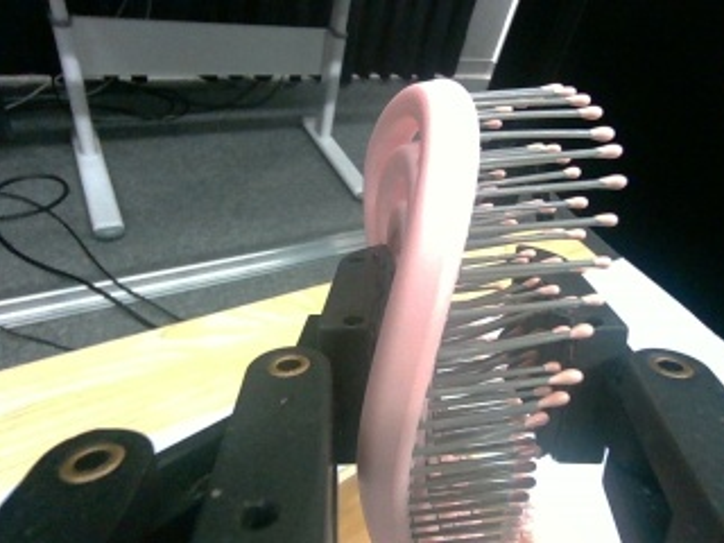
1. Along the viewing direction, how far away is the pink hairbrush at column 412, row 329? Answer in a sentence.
It's about 0.06 m away.
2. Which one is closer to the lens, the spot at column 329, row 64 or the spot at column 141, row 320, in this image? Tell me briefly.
The spot at column 141, row 320.
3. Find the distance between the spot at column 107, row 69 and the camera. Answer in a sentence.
That's 1.40 m.
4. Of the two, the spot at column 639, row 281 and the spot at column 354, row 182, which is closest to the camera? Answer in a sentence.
The spot at column 639, row 281 is nearer.
